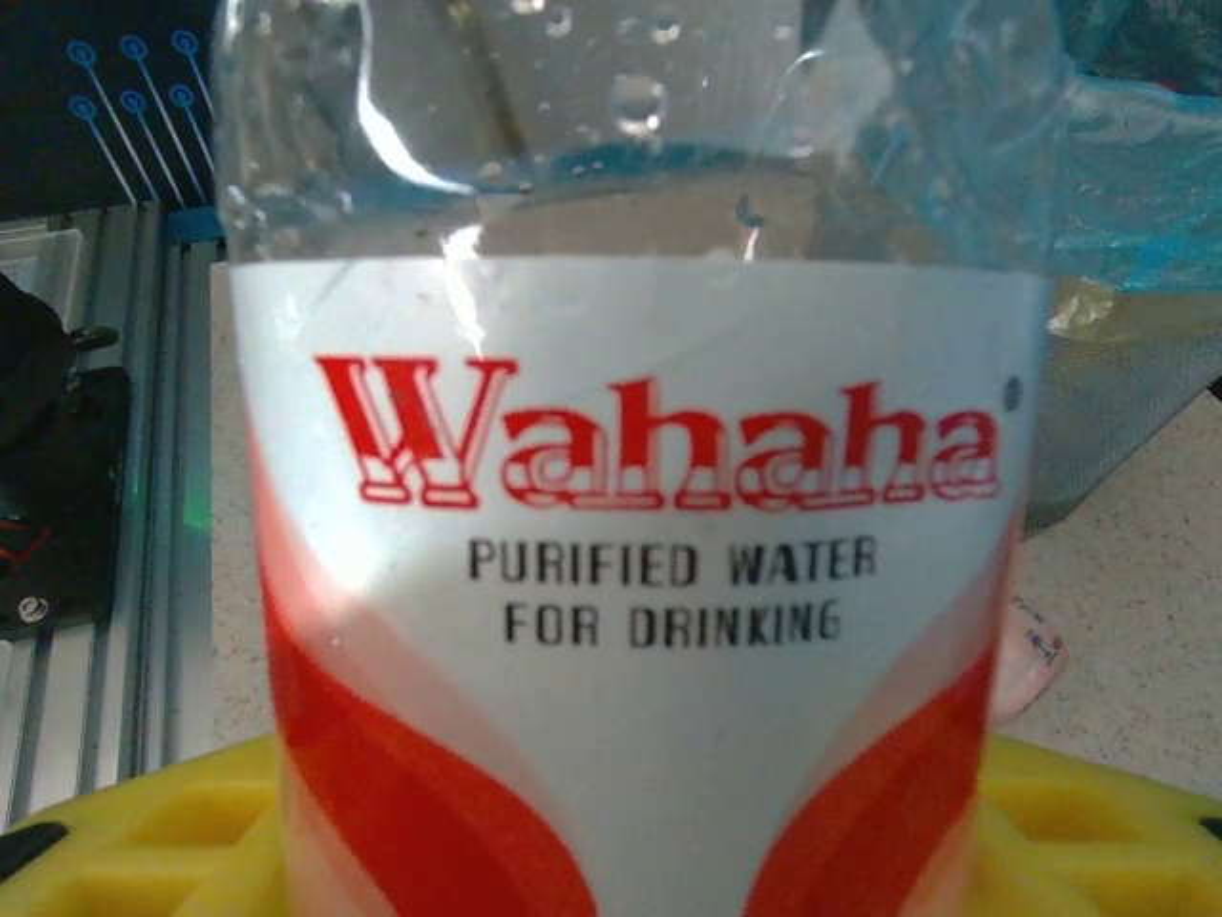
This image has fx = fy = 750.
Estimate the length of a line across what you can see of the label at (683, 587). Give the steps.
Physical size ≈ 5.7 cm
Edge pixels: (266, 587), (1001, 587)
Size in pixels = 1001 − 266 = 735 px
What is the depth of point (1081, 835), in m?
0.070
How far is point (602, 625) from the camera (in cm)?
4.9
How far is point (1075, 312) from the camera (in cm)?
29.2
